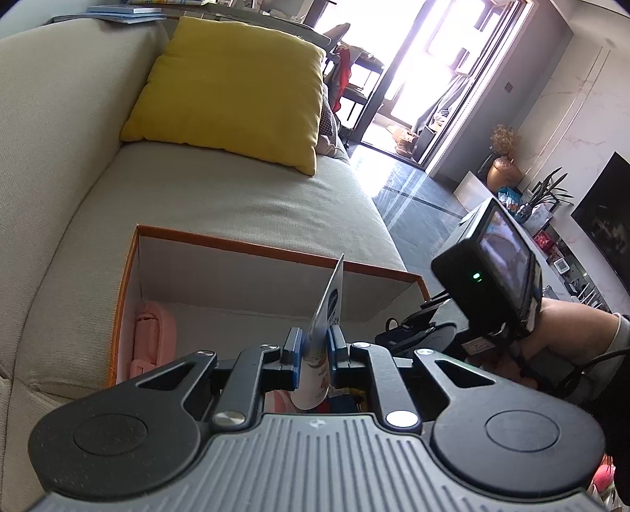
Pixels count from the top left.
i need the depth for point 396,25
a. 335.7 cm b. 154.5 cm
b
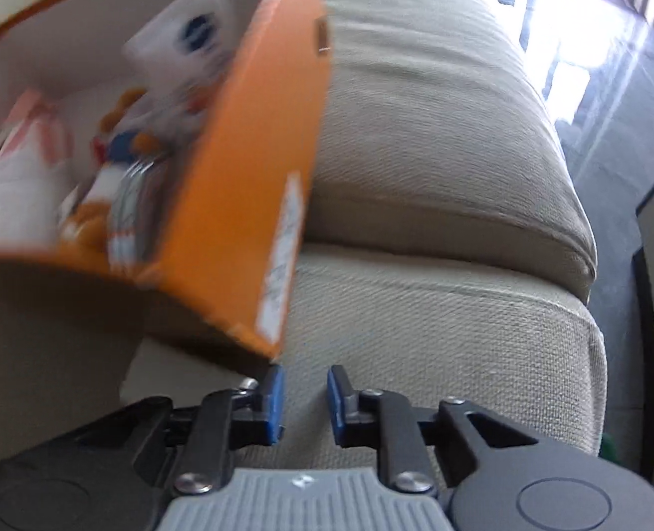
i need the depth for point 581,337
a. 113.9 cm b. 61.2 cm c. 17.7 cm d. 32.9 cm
c
